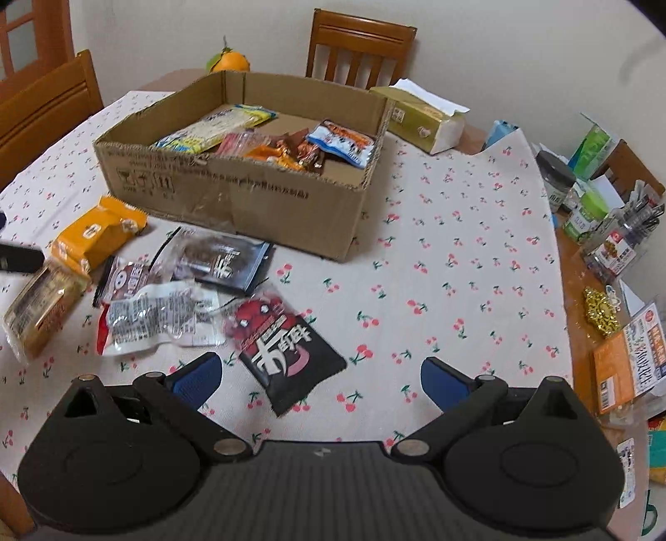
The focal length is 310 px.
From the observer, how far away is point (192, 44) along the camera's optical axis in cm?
103.2

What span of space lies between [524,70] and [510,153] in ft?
3.006

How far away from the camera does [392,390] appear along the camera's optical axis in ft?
0.652

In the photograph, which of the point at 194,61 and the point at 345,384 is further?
the point at 194,61

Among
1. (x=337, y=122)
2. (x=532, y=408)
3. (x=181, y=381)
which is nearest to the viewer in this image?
(x=532, y=408)

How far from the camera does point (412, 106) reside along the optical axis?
0.372m

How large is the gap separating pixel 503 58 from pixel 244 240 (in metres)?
1.235

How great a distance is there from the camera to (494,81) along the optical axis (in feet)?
2.856

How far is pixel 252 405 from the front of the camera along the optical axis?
18.2cm

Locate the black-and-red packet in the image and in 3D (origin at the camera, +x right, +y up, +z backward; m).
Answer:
[287,349], at (-0.022, -0.040, -0.191)

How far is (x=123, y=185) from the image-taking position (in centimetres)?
24.0

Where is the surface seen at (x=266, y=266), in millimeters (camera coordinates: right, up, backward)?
(-45, 15, -247)

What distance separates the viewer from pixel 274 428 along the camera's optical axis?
17.6cm

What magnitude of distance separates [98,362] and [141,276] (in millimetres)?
77

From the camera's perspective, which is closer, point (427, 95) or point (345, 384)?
point (345, 384)

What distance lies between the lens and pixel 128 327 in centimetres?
17.7

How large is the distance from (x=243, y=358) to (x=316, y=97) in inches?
13.99

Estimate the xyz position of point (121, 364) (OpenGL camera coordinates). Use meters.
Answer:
(-0.142, -0.056, -0.181)
